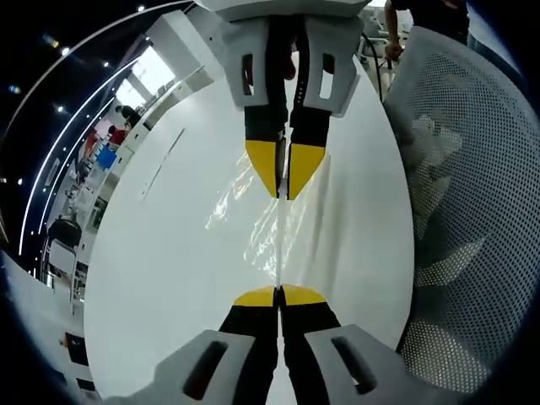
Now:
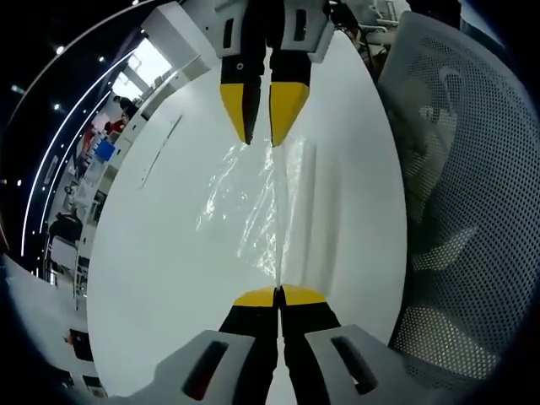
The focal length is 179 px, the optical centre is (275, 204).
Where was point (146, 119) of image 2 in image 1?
[148, 129]
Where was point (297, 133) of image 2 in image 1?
hidden
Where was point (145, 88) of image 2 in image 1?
[148, 96]
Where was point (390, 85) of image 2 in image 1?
[396, 102]
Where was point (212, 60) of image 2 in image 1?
[216, 72]
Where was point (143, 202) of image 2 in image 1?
[144, 214]
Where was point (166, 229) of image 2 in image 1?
[169, 244]
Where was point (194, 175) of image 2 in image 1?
[197, 191]
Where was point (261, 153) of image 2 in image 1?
hidden
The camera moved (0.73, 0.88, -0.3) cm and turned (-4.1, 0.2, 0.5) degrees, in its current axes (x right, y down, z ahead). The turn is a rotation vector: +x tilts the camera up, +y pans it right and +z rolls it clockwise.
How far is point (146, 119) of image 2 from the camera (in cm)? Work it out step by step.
In image 1: (148, 129)
Lens distortion: too large to triangulate
Depth ≈ 186.2 cm
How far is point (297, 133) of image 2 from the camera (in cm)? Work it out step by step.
In image 1: hidden, so can't triangulate
Depth ≈ 24.7 cm
